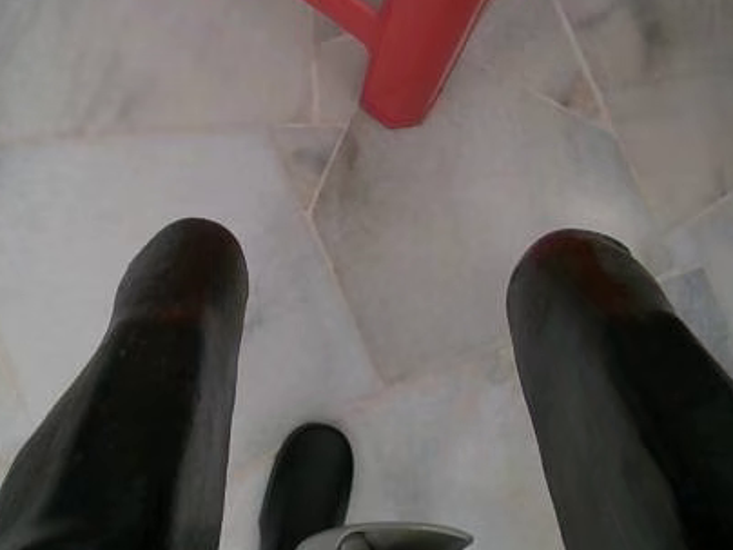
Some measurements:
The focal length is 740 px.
(1) What's the distance to the point at (77, 322) from the camera position?
Solution: About 62.1 centimeters
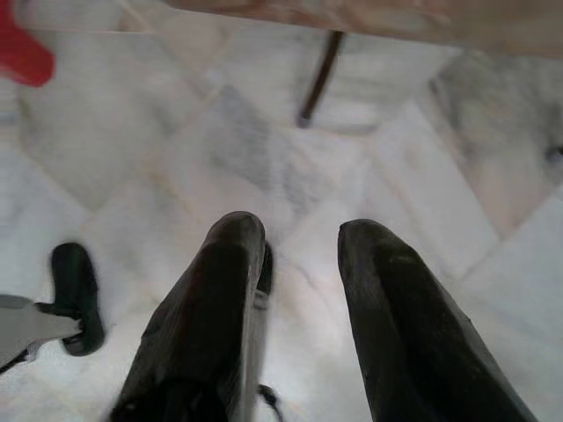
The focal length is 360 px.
(2) What's the distance to the point at (321, 115) from the camera position?
Solution: About 64.6 centimeters
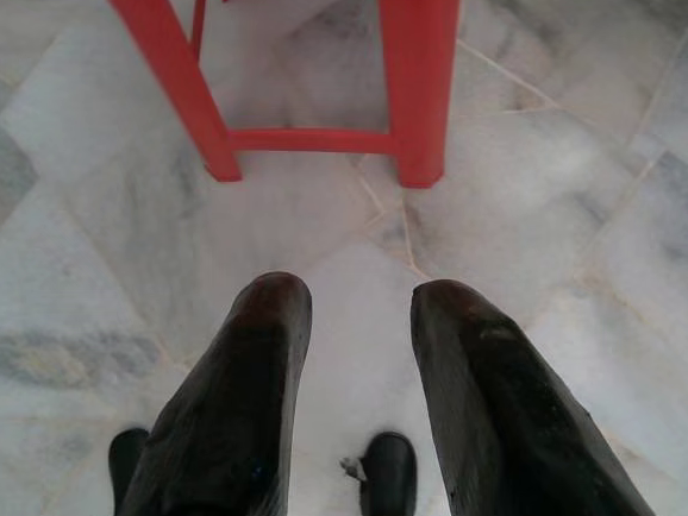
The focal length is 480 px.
(3) What's the distance to the point at (683, 421) from the camera position?
Solution: About 61.3 centimeters
